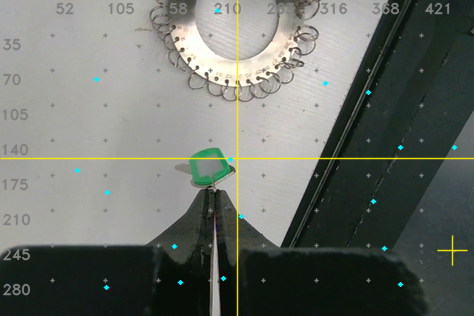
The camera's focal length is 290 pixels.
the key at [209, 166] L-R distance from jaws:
Left by 4 mm.
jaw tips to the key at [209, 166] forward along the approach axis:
22 mm.
